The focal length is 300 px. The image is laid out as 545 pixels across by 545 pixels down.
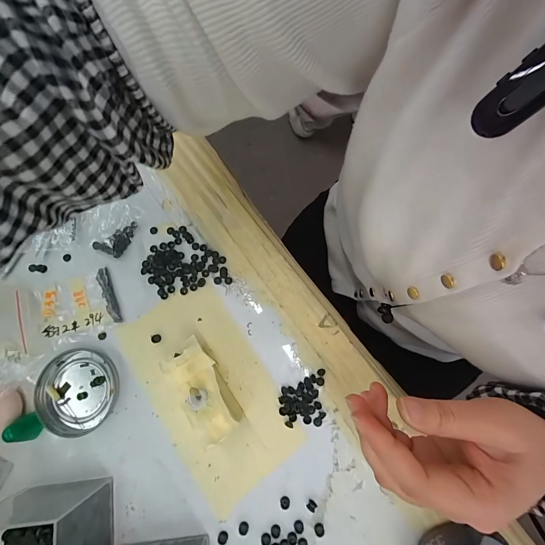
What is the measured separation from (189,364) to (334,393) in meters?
0.139

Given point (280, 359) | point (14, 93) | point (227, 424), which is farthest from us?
point (280, 359)

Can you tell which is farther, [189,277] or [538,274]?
[189,277]

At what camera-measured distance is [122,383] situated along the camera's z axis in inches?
11.60

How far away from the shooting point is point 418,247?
0.723ft

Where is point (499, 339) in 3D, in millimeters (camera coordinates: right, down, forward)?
(160, 47, 208)

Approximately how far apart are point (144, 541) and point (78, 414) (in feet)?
0.423

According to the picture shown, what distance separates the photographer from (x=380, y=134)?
7.46 inches

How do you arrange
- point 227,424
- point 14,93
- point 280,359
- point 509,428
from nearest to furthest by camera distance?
point 14,93, point 509,428, point 227,424, point 280,359

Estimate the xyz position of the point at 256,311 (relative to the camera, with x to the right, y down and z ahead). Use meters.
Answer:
(-0.016, 0.040, 0.303)

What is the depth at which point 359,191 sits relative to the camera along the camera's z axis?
0.818 ft

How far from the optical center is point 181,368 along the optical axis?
26.2cm

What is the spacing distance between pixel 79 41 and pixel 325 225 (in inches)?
15.45

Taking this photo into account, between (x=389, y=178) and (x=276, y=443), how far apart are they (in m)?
0.248

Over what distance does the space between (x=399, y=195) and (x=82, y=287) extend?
31.9cm

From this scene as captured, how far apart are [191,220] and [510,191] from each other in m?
0.273

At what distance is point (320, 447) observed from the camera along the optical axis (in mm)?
276

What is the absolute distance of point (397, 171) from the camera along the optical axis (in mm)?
198

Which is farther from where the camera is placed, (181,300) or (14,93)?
(181,300)

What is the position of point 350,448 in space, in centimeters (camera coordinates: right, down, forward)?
(7.2, 16.4, 27.4)

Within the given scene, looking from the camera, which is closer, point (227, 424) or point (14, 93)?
point (14, 93)

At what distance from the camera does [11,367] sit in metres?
0.286

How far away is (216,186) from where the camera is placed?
0.329m
